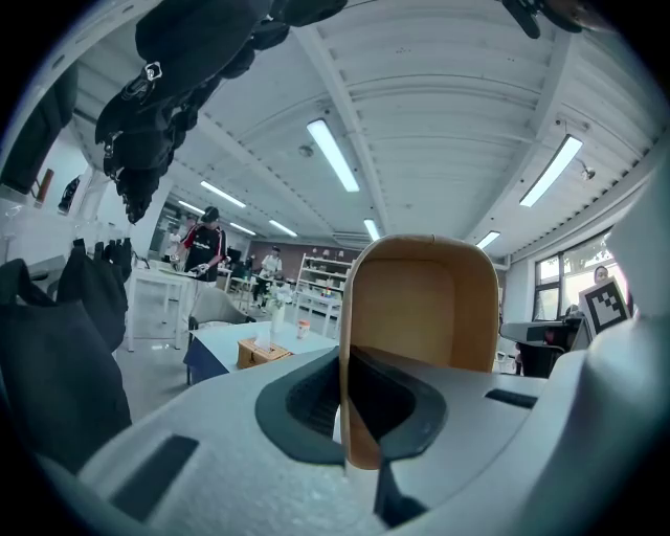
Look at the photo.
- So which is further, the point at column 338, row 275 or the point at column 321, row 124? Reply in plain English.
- It's the point at column 338, row 275.
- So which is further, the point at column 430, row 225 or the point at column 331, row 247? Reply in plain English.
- It's the point at column 331, row 247.
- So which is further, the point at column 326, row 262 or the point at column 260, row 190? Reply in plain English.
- It's the point at column 326, row 262.
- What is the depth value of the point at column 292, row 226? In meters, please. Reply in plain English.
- It's roughly 5.0 metres from the lens.
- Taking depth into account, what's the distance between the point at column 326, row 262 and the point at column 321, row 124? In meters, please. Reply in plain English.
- Looks like 3.9 metres.
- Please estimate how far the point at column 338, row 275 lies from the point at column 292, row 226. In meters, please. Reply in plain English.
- 2.2 metres or so.
